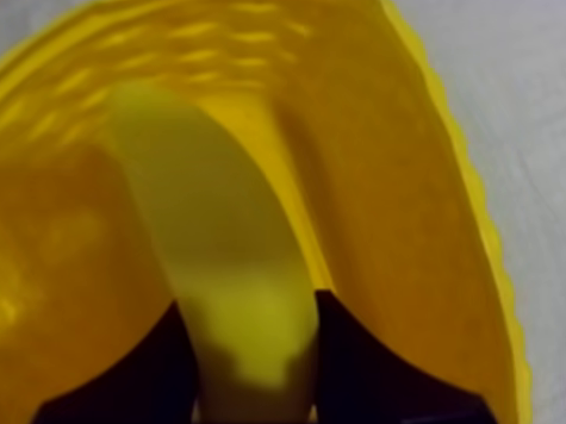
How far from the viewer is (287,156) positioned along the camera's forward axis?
24.6cm

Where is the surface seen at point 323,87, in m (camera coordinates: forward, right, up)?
(0.199, 0.018, 0.055)

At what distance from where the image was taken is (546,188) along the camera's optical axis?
0.259m

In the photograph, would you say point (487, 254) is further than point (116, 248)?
No

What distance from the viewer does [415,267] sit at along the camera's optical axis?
0.609 feet

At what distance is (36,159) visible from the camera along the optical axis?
179mm

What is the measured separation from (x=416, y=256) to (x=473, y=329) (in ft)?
0.132

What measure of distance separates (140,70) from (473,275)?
0.156 metres

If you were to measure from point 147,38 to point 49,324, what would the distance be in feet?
0.436

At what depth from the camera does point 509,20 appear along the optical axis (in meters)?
0.264

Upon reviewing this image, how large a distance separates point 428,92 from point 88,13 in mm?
112

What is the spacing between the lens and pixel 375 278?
0.230 meters

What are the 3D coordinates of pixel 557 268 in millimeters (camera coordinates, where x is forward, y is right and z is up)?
(256, 177, -35)

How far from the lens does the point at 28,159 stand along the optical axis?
0.569ft

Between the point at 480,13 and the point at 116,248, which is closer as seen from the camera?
the point at 116,248

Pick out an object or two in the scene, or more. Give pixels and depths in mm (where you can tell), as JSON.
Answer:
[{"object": "yellow basket", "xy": [441, 170], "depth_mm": 148}, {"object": "yellow banana", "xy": [215, 230]}]

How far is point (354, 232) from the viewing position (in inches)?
9.28

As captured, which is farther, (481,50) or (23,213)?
(481,50)
